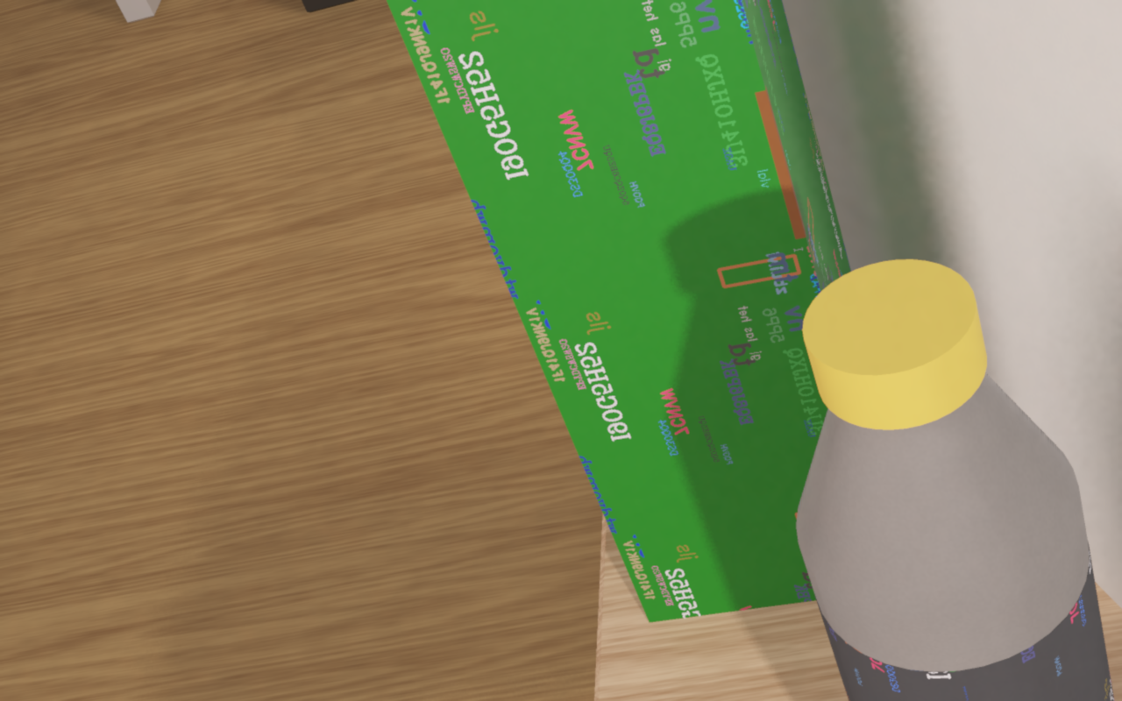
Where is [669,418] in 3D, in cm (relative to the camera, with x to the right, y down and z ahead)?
(2.7, 1.7, 42.2)

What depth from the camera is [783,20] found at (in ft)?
1.36

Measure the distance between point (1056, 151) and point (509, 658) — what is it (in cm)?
113.7

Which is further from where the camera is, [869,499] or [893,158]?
[893,158]

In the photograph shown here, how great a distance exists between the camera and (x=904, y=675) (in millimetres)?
321

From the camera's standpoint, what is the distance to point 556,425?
5.353 ft

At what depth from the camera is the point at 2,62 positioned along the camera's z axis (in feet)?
8.80

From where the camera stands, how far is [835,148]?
0.47 metres

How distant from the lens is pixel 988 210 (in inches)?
15.28

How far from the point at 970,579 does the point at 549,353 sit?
0.14 m

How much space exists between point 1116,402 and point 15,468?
164.6 centimetres

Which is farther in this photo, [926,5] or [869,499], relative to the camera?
[926,5]

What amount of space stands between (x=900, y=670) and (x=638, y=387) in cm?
11.7

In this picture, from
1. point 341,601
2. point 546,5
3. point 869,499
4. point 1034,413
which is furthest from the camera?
point 341,601

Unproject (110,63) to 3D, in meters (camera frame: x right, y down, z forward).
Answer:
(-0.676, -0.431, 2.556)

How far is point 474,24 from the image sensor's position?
0.35 meters

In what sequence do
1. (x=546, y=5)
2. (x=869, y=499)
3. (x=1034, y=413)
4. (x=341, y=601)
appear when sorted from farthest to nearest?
(x=341, y=601)
(x=1034, y=413)
(x=546, y=5)
(x=869, y=499)

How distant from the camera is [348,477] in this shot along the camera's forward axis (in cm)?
166.8

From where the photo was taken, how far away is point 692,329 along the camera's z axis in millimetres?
402

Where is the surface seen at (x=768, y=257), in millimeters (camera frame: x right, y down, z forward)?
(47, -21, 386)

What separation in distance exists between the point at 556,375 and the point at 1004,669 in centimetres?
14.1

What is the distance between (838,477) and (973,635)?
3.8 centimetres

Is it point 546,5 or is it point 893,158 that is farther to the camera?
point 893,158
